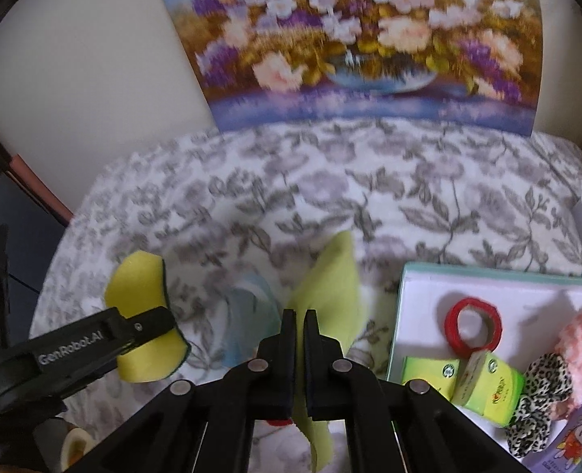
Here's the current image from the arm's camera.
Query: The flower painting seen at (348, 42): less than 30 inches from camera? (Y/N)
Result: Y.
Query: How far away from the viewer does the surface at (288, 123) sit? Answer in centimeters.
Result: Around 41.0 centimeters.
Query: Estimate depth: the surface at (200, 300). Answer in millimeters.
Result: Around 268 millimeters.
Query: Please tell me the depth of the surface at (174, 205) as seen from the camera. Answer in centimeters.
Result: Around 37.6 centimeters.
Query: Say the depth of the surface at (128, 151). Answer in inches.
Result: Around 23.6 inches.
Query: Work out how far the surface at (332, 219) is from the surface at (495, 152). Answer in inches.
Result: Around 11.0 inches.
